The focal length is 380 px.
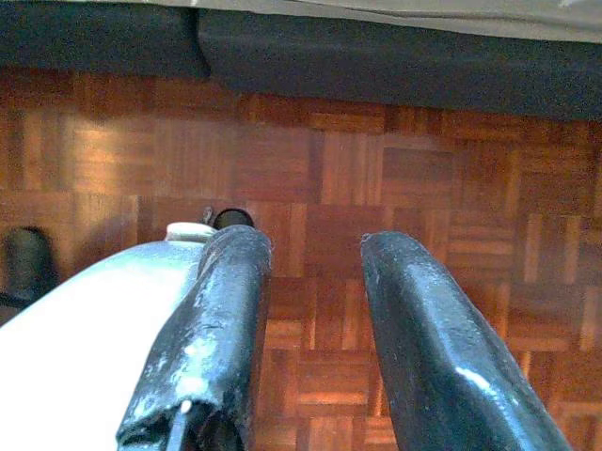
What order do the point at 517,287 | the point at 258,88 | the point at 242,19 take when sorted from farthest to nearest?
1. the point at 517,287
2. the point at 258,88
3. the point at 242,19

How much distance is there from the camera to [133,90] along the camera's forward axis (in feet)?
2.091

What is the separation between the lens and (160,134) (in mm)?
650

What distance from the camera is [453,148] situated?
27.68 inches

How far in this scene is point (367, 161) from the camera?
69.4 centimetres

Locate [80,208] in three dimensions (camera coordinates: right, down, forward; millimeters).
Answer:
(-380, -23, 655)

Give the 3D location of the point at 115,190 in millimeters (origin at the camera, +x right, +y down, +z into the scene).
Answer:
(-319, -55, 656)

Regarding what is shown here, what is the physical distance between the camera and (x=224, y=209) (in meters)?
0.676

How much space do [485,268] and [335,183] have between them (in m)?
0.342

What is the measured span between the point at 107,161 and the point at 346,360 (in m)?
0.568

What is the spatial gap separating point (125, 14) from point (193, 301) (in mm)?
469

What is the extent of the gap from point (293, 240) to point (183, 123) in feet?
0.924

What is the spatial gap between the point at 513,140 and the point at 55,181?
83.8 cm

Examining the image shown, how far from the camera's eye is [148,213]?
0.664 metres

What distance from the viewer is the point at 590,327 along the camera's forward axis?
2.489 ft

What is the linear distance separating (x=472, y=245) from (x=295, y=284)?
351 mm

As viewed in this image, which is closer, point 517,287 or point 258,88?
point 258,88

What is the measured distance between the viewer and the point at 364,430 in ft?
2.439

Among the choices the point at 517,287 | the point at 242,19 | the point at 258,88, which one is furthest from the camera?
the point at 517,287

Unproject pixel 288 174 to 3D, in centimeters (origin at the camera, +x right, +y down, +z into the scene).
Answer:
(-1.7, -8.5, 67.6)

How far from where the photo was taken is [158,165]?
0.655m

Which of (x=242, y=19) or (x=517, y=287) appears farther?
(x=517, y=287)
